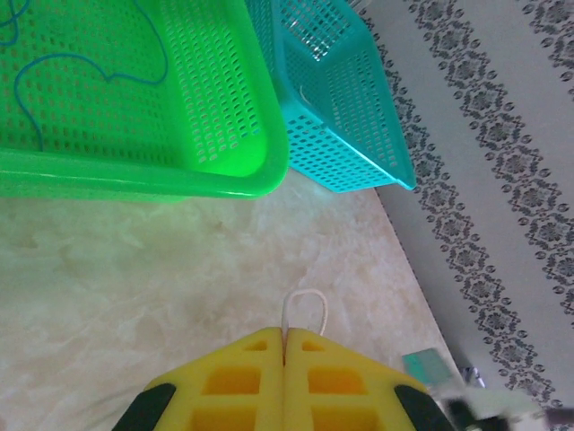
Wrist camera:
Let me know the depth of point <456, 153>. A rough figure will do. ~0.62 metres
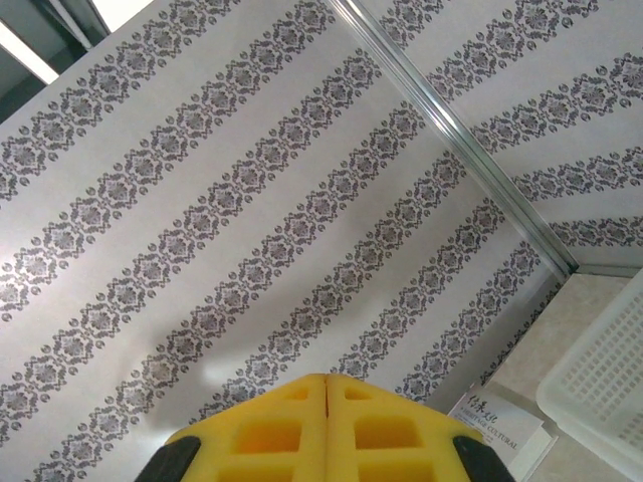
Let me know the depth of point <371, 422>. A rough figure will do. ~0.07 metres
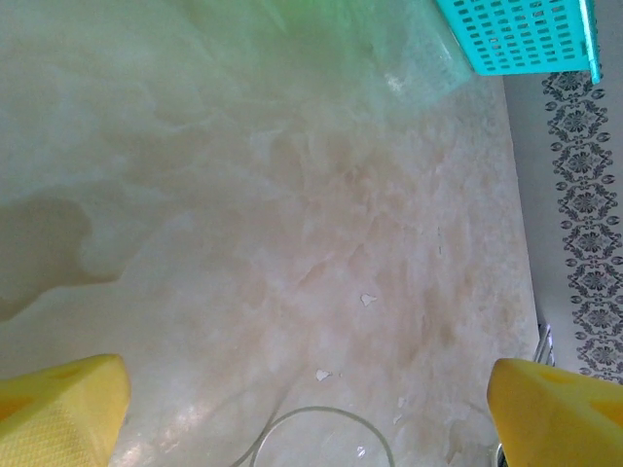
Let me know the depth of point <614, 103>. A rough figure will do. ~0.52 metres
